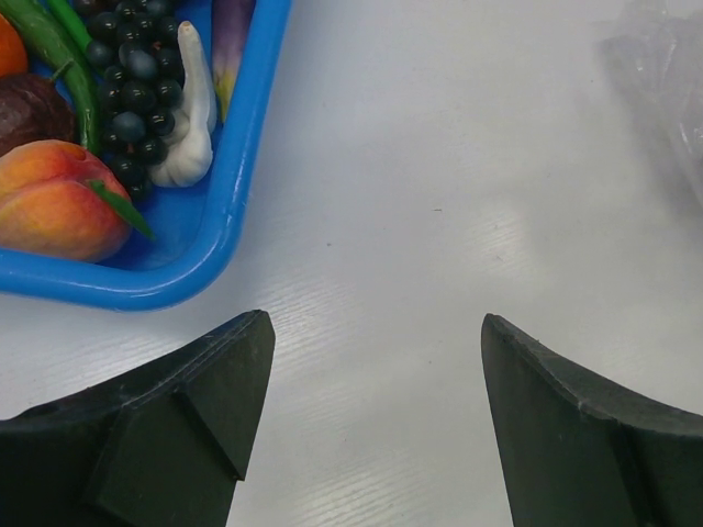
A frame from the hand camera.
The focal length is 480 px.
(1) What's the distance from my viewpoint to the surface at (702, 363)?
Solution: Approximately 37.3 cm
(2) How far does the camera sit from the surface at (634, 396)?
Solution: Approximately 8.0 cm
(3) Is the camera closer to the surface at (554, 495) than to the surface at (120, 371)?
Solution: Yes
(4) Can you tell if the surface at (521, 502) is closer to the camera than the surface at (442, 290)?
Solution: Yes
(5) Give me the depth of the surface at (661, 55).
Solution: Approximately 44.8 cm
